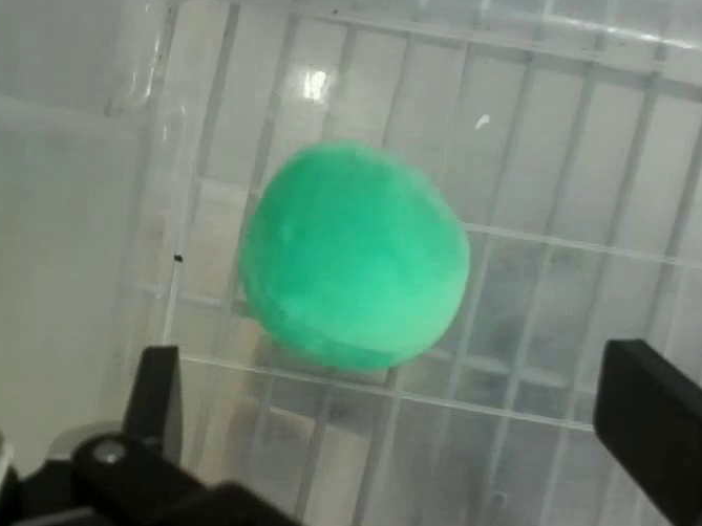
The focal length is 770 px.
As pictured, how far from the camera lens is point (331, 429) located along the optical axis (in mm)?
267

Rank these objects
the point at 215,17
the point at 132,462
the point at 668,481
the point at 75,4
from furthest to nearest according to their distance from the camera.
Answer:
the point at 215,17, the point at 75,4, the point at 668,481, the point at 132,462

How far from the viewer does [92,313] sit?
0.26 m

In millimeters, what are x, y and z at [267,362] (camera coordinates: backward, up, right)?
(-265, -34, -29)

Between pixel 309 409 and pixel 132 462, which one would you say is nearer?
pixel 132 462

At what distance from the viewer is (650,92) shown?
0.27 m

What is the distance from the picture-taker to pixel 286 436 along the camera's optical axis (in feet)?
0.87

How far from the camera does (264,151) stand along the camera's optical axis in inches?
10.31

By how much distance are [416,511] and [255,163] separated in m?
0.13

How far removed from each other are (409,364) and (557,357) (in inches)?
1.96

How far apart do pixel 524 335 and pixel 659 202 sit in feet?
0.20

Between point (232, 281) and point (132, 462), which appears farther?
point (232, 281)

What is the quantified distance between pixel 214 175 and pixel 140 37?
0.173ft

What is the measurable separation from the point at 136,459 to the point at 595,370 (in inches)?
7.85

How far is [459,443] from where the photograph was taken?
0.27 meters

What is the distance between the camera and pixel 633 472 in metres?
0.15

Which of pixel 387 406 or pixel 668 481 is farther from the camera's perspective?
pixel 387 406

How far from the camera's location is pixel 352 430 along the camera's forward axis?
0.878ft

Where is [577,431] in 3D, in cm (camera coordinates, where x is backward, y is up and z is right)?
(-27.2, -5.8, 7.7)

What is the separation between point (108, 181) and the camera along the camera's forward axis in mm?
257

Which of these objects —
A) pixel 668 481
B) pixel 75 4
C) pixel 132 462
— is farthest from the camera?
pixel 75 4

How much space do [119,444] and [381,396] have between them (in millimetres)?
163

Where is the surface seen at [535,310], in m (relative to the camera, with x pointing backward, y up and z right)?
(-0.270, -0.016, 0.062)
